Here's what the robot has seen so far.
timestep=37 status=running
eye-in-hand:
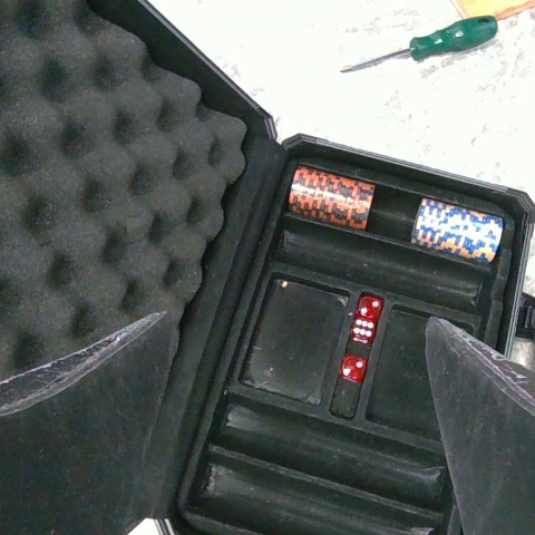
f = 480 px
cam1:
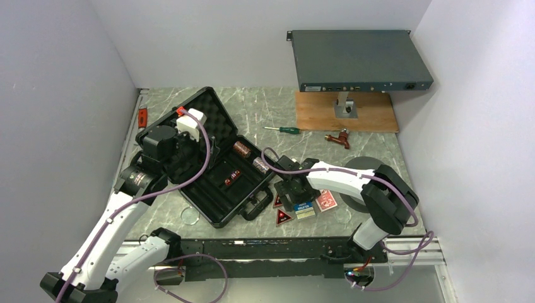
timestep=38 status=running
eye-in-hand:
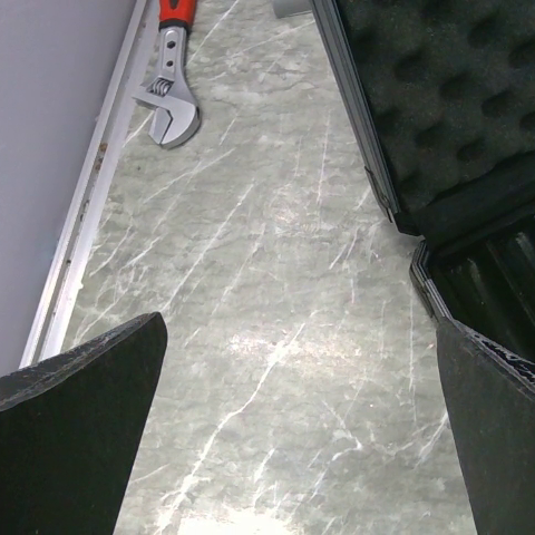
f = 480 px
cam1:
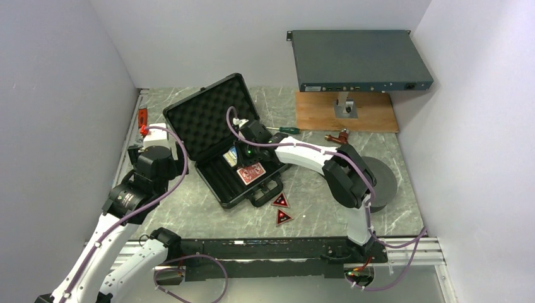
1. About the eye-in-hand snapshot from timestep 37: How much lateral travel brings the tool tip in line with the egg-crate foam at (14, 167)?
16.4 cm left to line up with the egg-crate foam at (14, 167).
